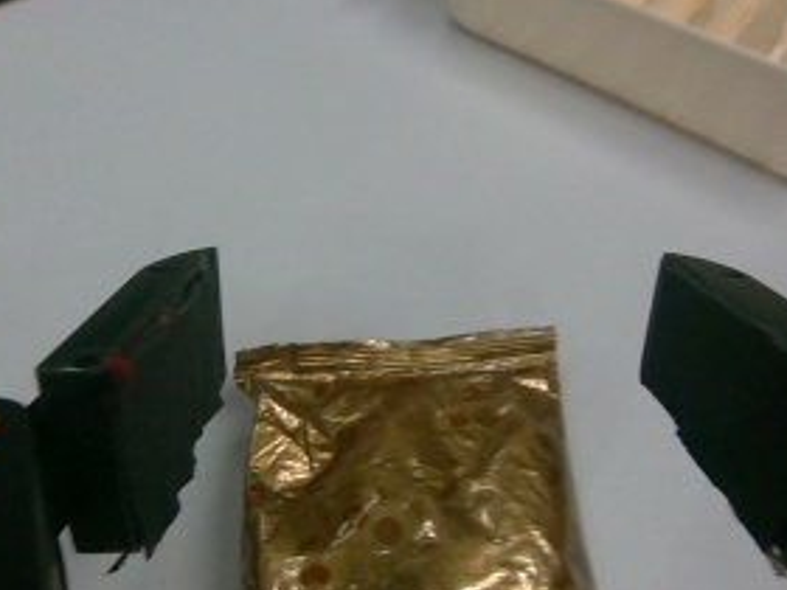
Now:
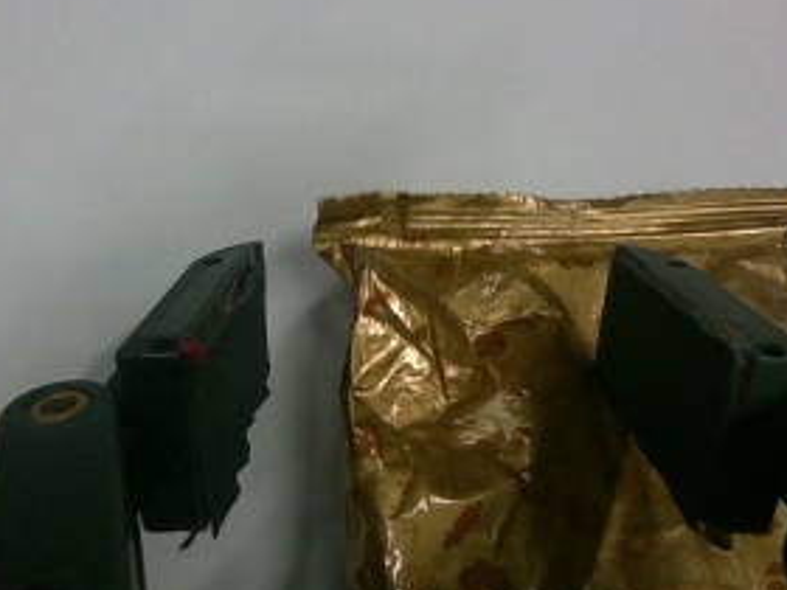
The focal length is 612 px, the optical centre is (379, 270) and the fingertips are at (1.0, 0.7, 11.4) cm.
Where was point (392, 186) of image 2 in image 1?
[285, 340]
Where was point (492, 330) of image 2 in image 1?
[349, 428]
